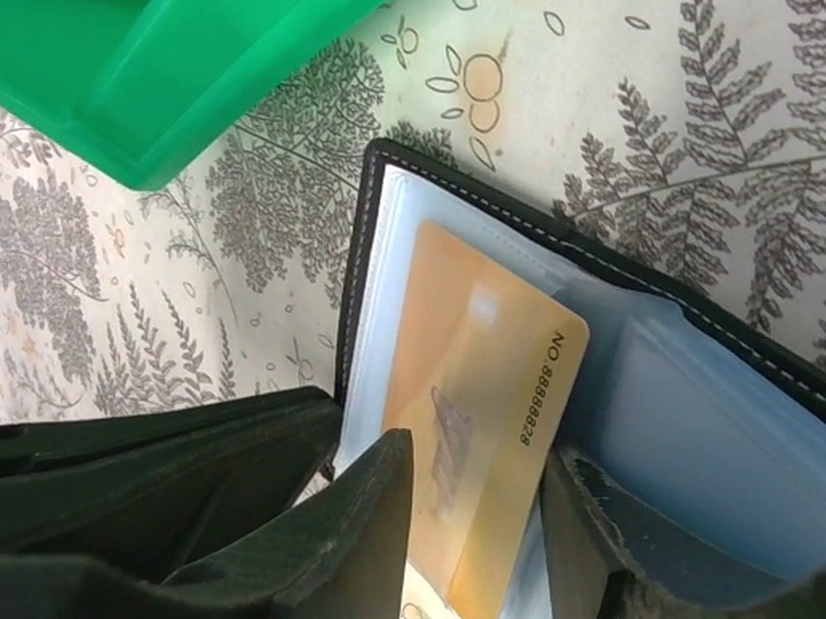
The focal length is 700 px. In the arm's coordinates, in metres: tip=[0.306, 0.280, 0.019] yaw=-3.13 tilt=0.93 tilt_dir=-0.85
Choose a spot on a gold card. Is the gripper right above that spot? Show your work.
Gold card: pixel (489, 337)
Where the gripper would land: (483, 444)
Gap right in the picture ≈ 0.002 m
Gap up in the picture ≈ 0.024 m
Picture right, in the arm's axes = (cos(yaw), sin(yaw)) = (cos(-3.13), sin(-3.13)) = (-1.000, -0.012)
Picture up, in the arm's axes = (-sin(yaw), cos(yaw)) = (0.012, -1.000)
Move = gap right × picture right + gap up × picture up = 0.002 × (-1.000, -0.012) + 0.024 × (0.012, -1.000) = (-0.002, -0.024) m
Goal = tip + move = (0.306, 0.280) + (-0.002, -0.024) = (0.304, 0.256) m
Distance to move = √((-0.002)² + (-0.024)²) = 0.024 m
Lined up (within 0.02 m)? 0.024 ≥ 0.02, so no
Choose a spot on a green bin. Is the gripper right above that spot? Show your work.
Green bin: pixel (125, 56)
Where the gripper would land: (483, 444)
Gap right in the picture ≈ -0.081 m
Gap up in the picture ≈ 0.085 m
Picture right, in the arm's axes = (cos(yaw), sin(yaw)) = (cos(-3.13), sin(-3.13)) = (-1.000, -0.012)
Picture up, in the arm's axes = (-sin(yaw), cos(yaw)) = (0.012, -1.000)
Move = gap right × picture right + gap up × picture up = -0.081 × (-1.000, -0.012) + 0.085 × (0.012, -1.000) = (0.082, -0.084) m
Goal = tip + move = (0.306, 0.280) + (0.082, -0.084) = (0.388, 0.196) m
Distance to move = √(0.082² + (-0.084)²) = 0.117 m
Lined up (within 0.02 m)? 0.117 ≥ 0.02, so no
